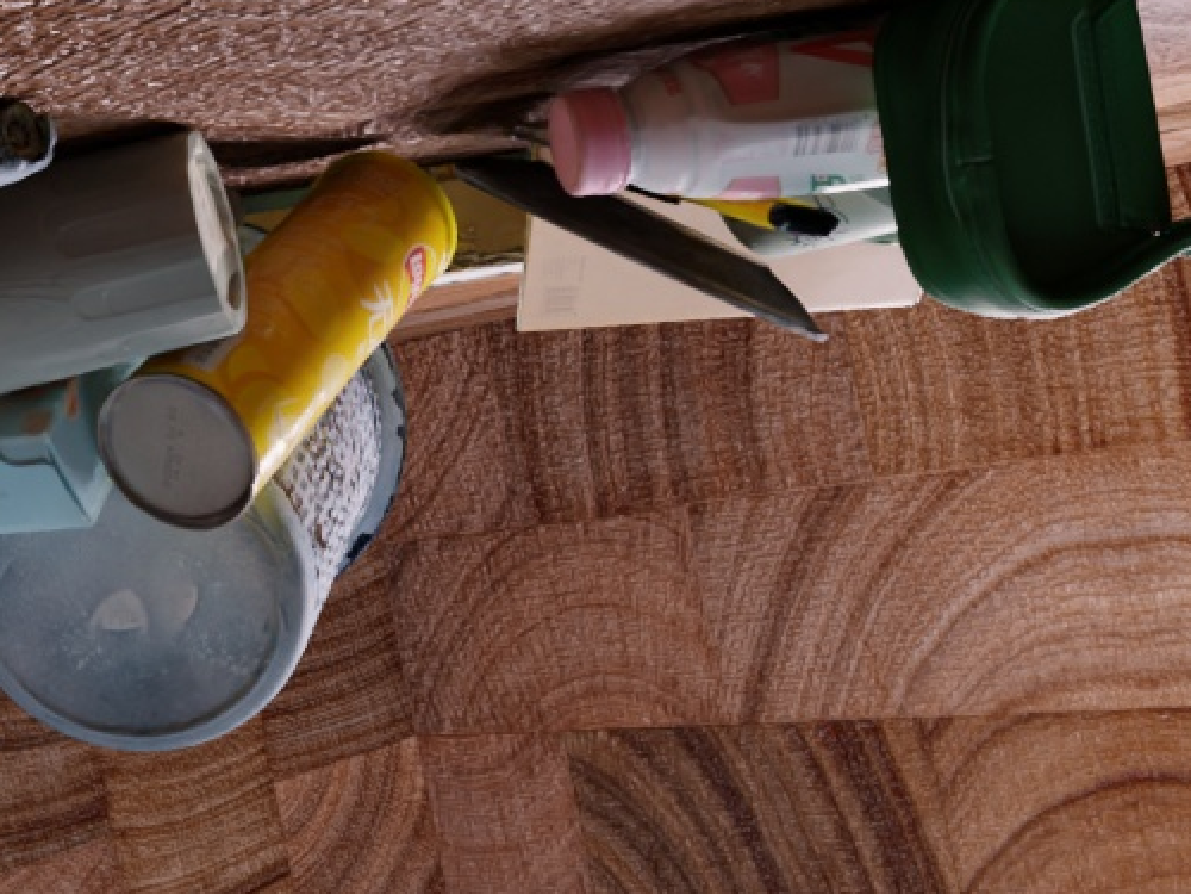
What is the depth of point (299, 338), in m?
0.873
